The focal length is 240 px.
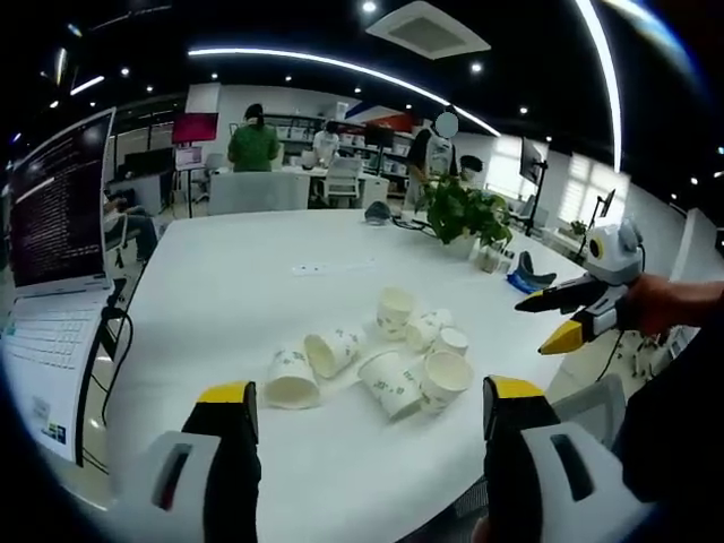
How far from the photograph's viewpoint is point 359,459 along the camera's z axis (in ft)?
0.767

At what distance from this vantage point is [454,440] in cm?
26.7

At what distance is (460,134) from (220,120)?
19.819 feet

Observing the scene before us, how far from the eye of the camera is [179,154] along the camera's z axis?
1.804 meters

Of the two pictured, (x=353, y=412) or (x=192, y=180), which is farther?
(x=192, y=180)

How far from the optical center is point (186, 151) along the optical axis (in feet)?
6.111

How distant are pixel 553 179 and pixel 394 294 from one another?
19.315 feet

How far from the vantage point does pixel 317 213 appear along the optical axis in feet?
3.751

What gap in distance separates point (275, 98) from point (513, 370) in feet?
18.214

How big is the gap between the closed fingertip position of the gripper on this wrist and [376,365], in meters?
0.210

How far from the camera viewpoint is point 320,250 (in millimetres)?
758

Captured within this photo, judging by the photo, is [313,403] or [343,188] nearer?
[313,403]

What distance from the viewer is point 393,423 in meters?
0.290

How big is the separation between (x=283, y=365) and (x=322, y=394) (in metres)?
0.084

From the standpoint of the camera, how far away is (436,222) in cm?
89.8

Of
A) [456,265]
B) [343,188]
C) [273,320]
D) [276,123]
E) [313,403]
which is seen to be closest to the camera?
[313,403]

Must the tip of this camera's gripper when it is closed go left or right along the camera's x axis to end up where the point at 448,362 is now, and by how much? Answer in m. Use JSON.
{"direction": "right", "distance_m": 0.117}

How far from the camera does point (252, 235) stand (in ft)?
2.569

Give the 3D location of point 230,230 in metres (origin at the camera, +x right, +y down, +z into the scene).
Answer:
(-0.531, -0.158, 0.799)

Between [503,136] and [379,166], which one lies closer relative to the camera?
[379,166]

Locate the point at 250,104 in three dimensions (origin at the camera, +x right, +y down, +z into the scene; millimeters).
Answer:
(-2392, -3383, 3532)

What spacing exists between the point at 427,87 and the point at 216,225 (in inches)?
194.23

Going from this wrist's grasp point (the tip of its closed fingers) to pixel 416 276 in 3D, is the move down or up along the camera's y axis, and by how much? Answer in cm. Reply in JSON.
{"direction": "up", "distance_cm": 3.4}

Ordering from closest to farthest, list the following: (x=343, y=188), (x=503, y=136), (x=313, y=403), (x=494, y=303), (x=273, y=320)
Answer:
(x=313, y=403), (x=273, y=320), (x=494, y=303), (x=343, y=188), (x=503, y=136)

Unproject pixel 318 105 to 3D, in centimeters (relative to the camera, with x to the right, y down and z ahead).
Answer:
(-111.9, -370.7, 433.8)

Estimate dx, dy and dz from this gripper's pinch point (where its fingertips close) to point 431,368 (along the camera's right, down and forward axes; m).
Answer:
(0.088, 0.081, 0.172)

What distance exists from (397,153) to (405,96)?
1.542 meters
